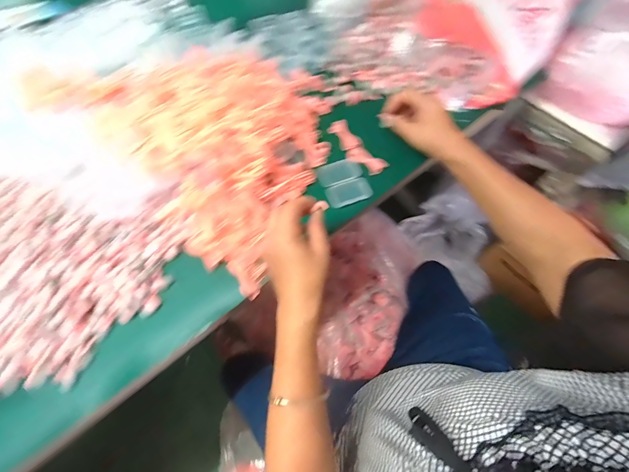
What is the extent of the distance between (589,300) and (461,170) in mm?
209

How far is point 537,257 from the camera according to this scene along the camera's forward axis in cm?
37.7

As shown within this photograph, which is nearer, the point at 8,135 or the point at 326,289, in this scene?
the point at 8,135

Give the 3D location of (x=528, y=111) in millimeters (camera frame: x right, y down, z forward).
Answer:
(460, -267, 625)

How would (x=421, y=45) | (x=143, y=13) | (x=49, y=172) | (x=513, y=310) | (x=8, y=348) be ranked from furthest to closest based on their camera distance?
(x=513, y=310), (x=143, y=13), (x=421, y=45), (x=49, y=172), (x=8, y=348)

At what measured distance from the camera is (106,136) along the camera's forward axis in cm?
39.9

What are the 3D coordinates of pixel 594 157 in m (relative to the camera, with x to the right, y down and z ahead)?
(0.560, -0.157, 0.580)

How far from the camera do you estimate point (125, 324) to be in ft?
1.20

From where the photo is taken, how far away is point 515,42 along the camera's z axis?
45.3 centimetres

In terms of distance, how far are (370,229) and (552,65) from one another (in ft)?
1.50

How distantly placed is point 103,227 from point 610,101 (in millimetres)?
857

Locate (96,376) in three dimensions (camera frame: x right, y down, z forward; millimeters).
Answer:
(-266, 172, 356)

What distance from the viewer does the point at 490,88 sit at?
0.47 metres

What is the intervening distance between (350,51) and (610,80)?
468 millimetres

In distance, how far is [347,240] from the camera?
0.79m

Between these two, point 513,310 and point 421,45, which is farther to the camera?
point 513,310

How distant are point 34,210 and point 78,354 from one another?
7.48 inches

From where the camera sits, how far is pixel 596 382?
0.24 m

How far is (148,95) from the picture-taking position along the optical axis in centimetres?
43.1

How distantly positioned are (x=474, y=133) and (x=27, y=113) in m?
0.89

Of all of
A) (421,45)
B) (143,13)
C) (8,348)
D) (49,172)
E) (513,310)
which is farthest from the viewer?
(513,310)

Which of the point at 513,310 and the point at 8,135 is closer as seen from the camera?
the point at 8,135

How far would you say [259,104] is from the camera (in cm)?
44.1
